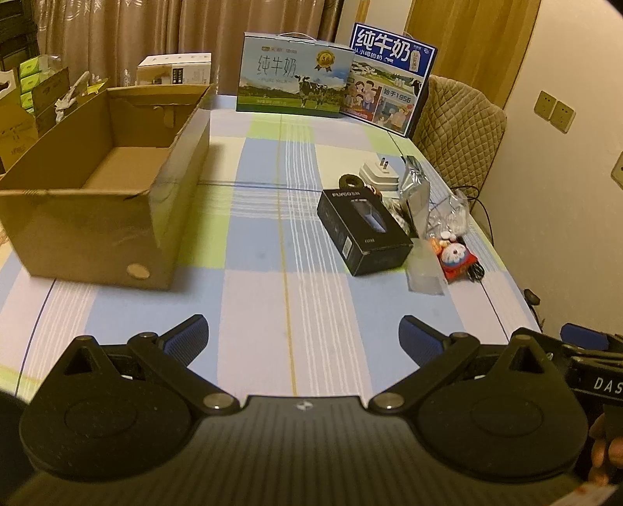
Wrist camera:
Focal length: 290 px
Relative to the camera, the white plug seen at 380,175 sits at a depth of 50.2 centimeters.
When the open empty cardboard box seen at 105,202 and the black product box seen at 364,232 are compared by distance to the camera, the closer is the open empty cardboard box.
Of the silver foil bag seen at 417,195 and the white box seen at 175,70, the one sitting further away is the white box.
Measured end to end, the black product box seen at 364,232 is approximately 13.8 centimeters.
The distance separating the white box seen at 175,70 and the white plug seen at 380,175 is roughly 52.2 centimeters.
